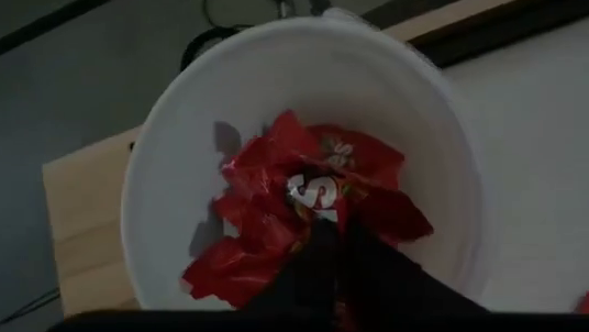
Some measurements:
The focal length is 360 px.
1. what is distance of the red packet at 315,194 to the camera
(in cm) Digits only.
10.3
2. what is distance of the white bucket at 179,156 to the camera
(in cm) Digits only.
16.8
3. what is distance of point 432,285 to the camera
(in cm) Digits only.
6.5
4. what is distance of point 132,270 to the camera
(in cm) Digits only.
15.1
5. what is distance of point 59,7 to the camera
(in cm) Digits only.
149.5
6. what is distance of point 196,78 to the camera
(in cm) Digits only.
15.9
